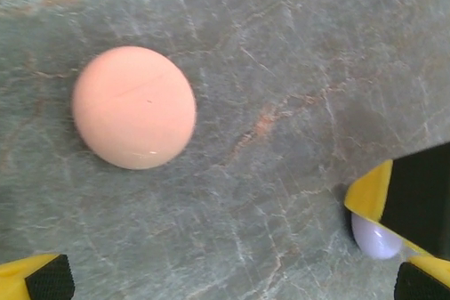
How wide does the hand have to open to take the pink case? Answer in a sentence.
The width of the pink case is 48mm.
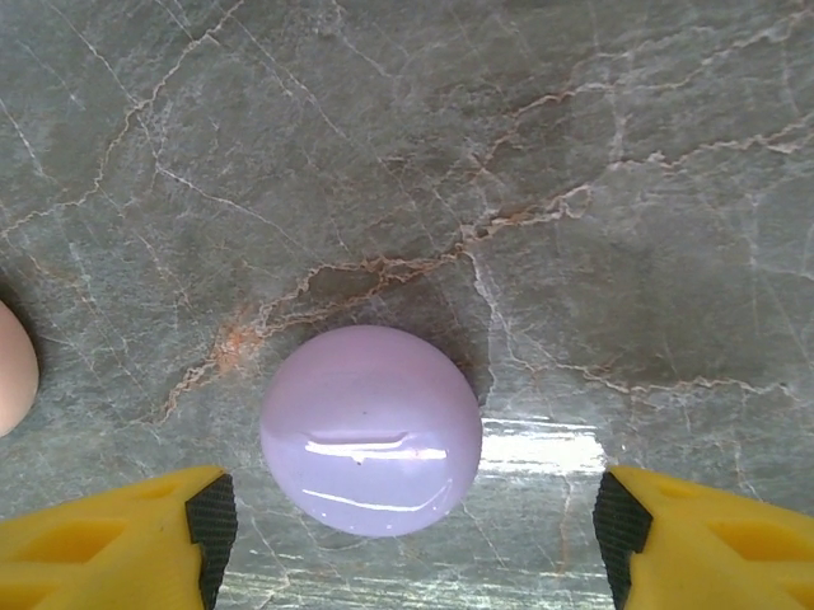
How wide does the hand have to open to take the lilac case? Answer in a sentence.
The width of the lilac case is 48mm.
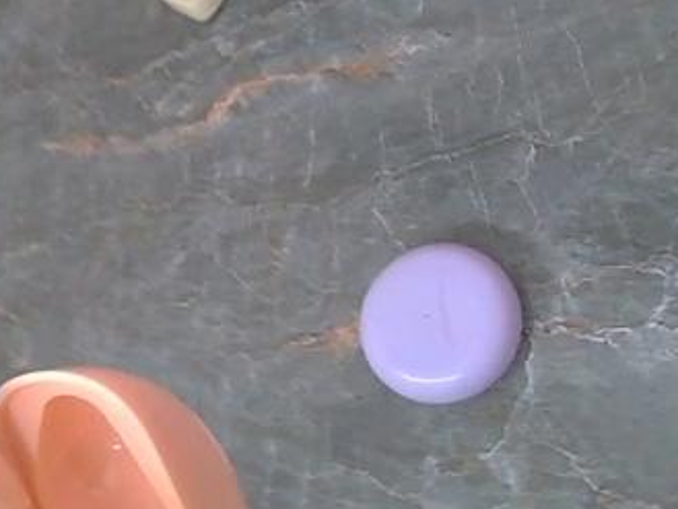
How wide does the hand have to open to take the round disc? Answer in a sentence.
The width of the round disc is 49mm.
